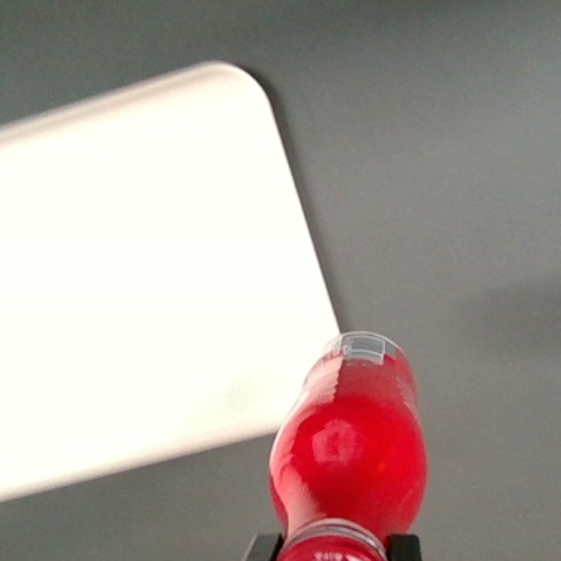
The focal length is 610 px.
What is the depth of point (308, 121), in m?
0.426
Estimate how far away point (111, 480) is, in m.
0.516
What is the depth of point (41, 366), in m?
0.483
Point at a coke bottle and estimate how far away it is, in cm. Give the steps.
Pixel: (349, 446)
Opposite edges: (274, 504), (418, 506)
Apparent size = √((418 - 274)² + (506 - 504)²) = 144 px
True size ≈ 4.4 cm
Depth = focal length × true size / apparent size = 610 × 4.4 / 144 = 18.6 cm
